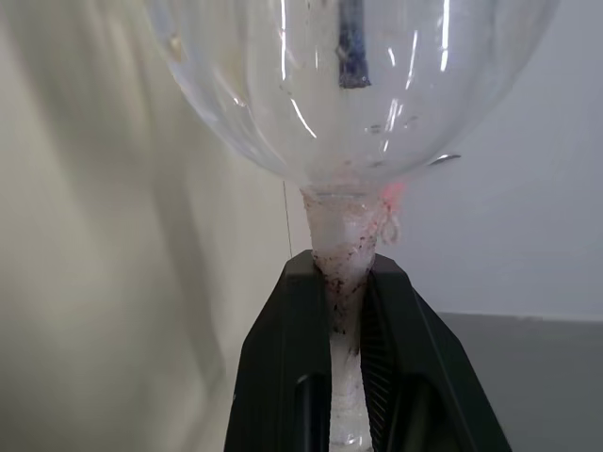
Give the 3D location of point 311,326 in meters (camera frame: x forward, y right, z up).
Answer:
(0.065, 0.003, -0.018)

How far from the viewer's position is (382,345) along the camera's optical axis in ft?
0.215

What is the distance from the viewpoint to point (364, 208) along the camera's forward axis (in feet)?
0.228

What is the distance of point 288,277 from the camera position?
0.076 m

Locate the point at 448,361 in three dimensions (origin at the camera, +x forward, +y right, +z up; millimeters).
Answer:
(61, 25, -22)

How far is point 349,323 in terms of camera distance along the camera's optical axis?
0.081 m

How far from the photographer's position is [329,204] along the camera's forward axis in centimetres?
7.0

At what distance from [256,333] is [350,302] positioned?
0.022 m

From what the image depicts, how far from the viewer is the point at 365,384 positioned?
77 millimetres

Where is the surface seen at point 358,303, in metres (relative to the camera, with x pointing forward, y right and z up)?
(0.080, 0.013, -0.017)

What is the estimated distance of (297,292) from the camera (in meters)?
0.073

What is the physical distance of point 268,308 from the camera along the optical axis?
0.072 metres

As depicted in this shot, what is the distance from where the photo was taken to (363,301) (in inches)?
3.15
